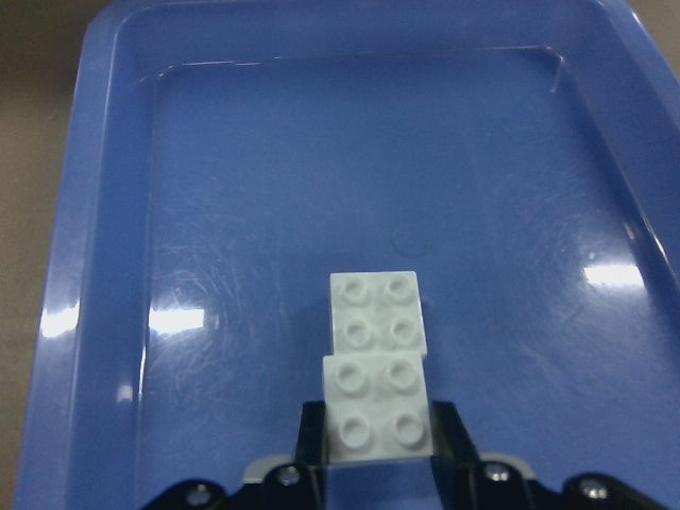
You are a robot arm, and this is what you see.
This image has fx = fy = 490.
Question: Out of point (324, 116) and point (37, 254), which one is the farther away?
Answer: Point (324, 116).

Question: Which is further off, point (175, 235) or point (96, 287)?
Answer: Point (175, 235).

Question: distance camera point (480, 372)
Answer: 7.4 inches.

